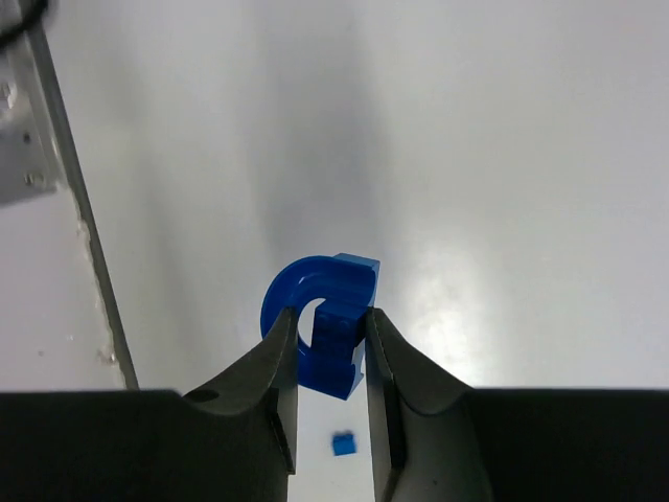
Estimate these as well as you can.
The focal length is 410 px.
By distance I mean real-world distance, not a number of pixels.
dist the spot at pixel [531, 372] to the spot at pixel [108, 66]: 354 mm
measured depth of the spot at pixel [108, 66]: 282 mm
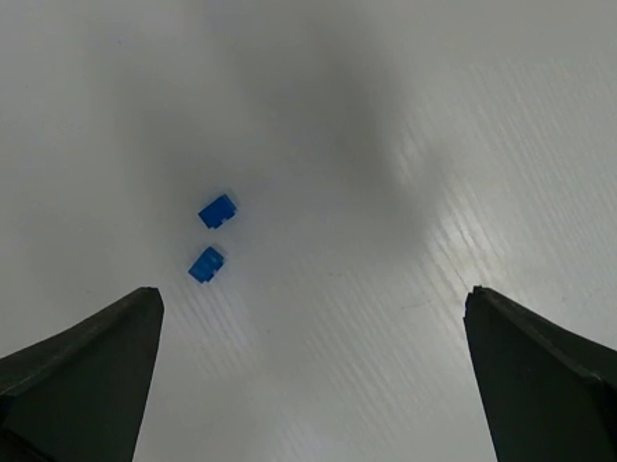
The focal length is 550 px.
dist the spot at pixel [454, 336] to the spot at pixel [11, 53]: 264 mm
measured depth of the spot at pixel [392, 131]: 262 mm
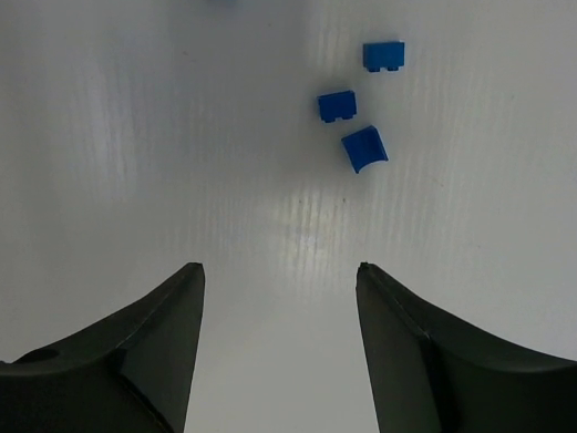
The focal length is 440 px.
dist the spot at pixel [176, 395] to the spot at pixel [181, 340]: 14 mm
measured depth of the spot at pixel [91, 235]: 215 mm
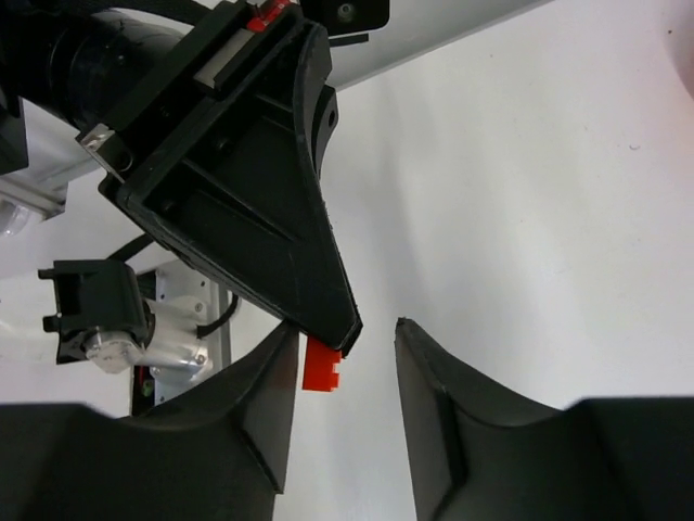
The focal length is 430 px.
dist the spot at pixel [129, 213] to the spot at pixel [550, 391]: 329 mm
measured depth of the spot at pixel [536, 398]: 344 mm
